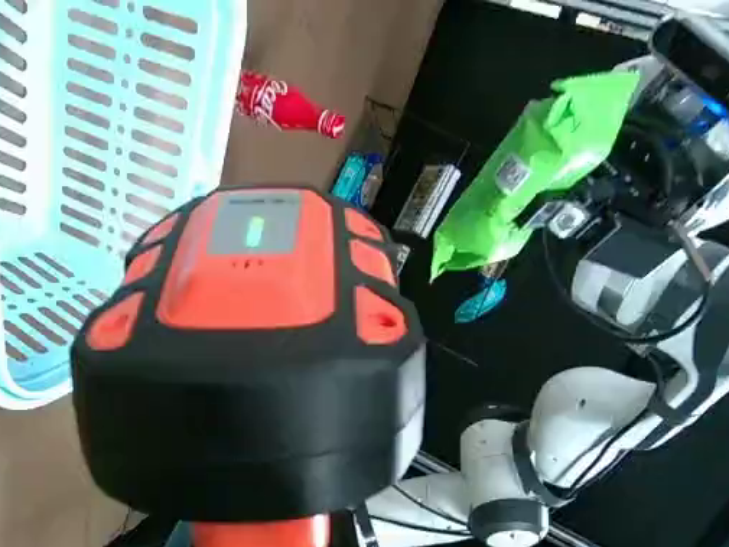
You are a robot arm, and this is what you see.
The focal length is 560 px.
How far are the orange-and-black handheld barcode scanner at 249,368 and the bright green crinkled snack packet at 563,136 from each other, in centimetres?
About 28.1 cm apart.
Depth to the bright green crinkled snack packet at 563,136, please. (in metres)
The depth is 0.295 m.
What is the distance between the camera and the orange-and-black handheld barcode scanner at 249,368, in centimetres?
8.7 cm from the camera.
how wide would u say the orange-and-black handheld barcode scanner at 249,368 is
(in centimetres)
About 6.4 cm.
